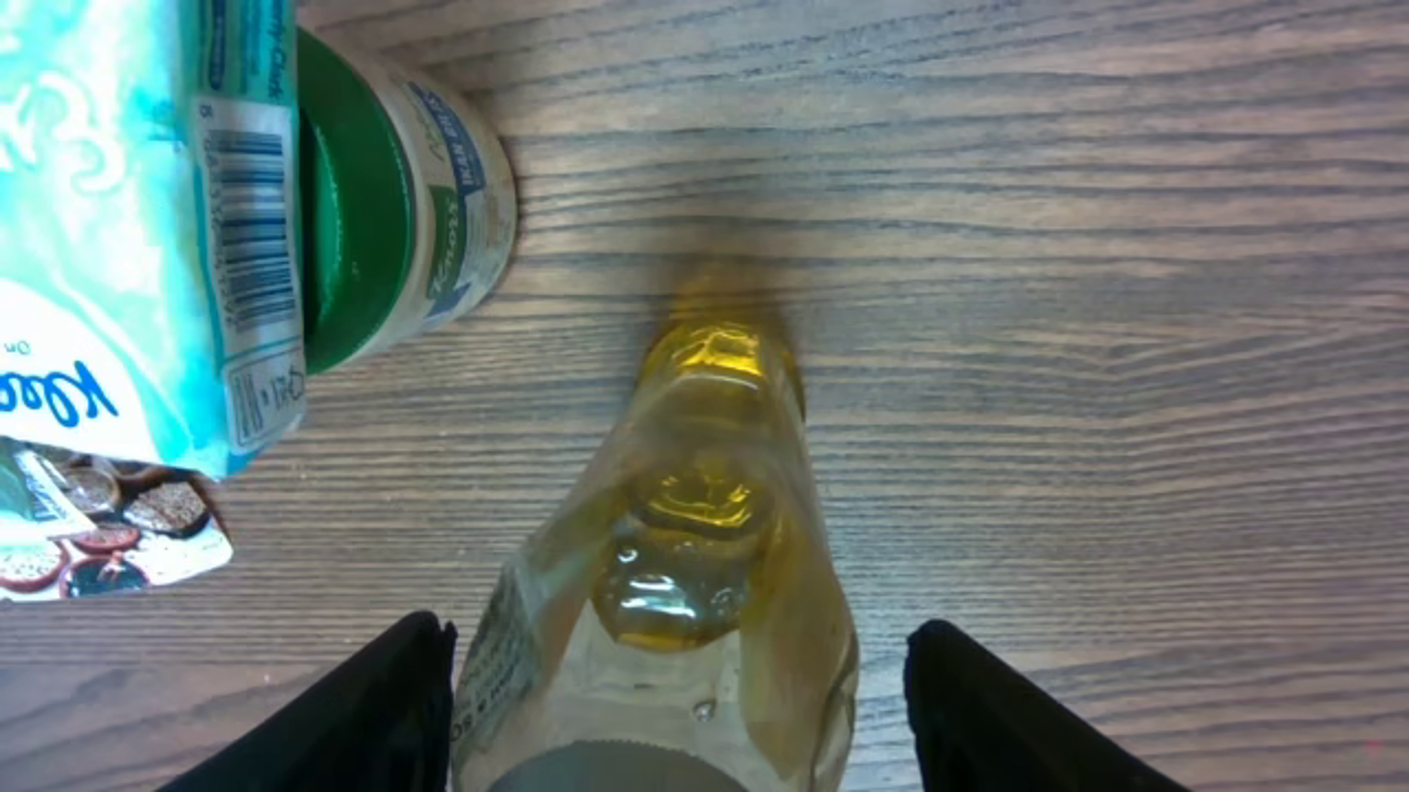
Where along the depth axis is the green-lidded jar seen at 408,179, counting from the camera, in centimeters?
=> About 12.6 centimeters.
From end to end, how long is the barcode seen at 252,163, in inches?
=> It comes to about 1.0 inches.
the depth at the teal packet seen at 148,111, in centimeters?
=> Depth: 7.8 centimeters.
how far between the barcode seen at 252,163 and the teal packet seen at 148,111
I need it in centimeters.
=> Looks like 1.5 centimeters.
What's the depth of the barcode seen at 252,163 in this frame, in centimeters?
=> It's about 9.3 centimeters away.
